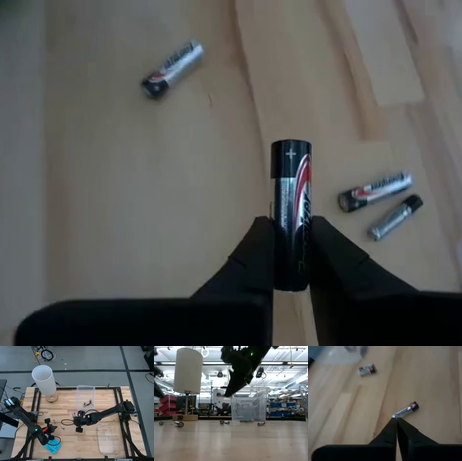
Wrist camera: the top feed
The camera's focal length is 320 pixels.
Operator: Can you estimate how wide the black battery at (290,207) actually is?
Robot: 0.012m
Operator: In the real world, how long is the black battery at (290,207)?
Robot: 0.044m
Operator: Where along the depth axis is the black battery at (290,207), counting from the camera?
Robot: 0.094m
